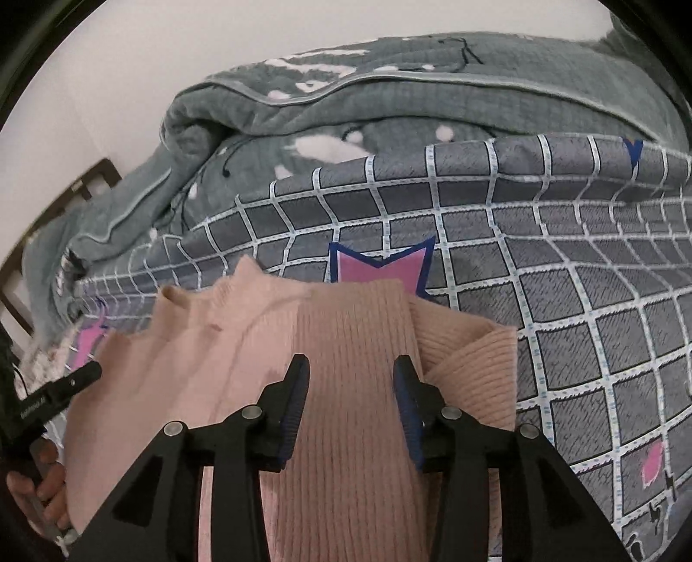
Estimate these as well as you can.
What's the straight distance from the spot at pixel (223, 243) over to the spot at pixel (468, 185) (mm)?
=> 226 millimeters
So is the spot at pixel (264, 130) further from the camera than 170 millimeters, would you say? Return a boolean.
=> true
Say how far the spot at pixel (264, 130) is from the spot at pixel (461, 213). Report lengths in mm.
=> ~203 millimeters
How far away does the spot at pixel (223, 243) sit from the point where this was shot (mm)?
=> 247 millimeters or so.
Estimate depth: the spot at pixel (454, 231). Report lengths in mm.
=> That's 184 millimeters.
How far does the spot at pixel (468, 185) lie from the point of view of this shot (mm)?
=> The spot at pixel (468, 185) sits about 166 millimeters away.
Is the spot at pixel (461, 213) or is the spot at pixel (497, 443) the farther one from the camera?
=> The spot at pixel (461, 213) is deeper.
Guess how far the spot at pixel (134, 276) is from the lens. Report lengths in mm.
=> Approximately 280 millimeters.
